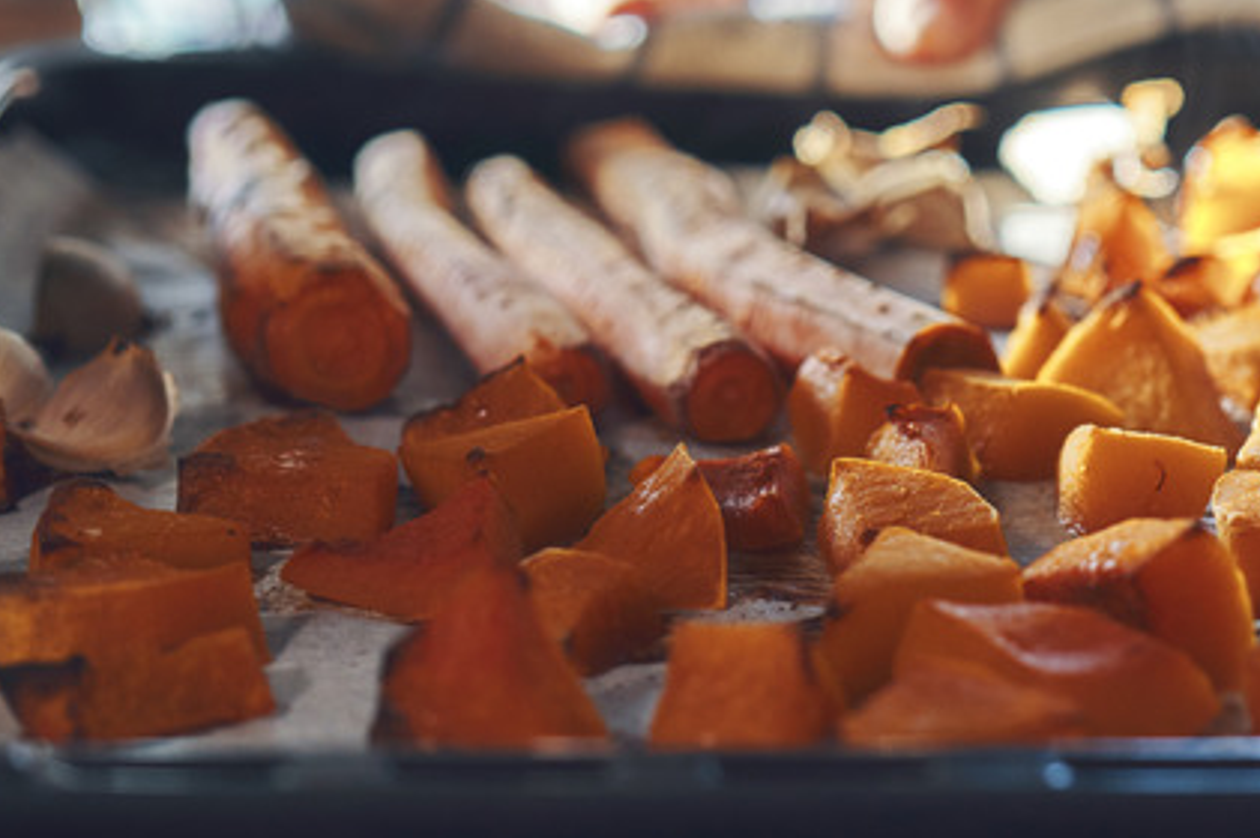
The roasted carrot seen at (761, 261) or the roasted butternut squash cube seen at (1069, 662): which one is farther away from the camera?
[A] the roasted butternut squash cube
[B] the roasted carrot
B
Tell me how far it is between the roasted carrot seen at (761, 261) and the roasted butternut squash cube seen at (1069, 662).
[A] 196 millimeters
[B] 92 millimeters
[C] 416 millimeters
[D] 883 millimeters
A
